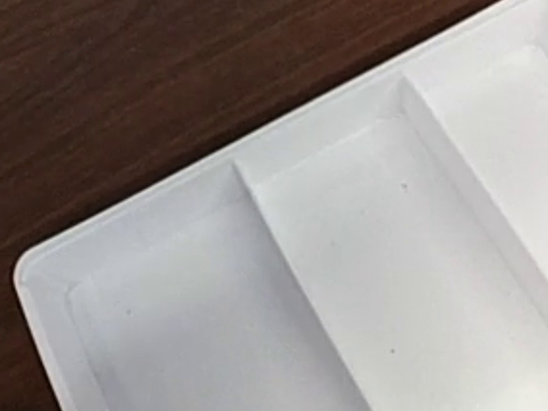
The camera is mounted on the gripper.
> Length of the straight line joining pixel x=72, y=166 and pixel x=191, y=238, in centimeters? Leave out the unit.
7.7
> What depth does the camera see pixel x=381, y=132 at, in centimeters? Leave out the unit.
29.0
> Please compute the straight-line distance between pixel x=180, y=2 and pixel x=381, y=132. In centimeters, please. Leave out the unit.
13.8
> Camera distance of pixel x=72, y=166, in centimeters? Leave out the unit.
31.6
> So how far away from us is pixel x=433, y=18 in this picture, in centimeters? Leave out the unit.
31.3
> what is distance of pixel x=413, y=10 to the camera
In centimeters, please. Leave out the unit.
31.7
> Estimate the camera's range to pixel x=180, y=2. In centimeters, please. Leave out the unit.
34.3
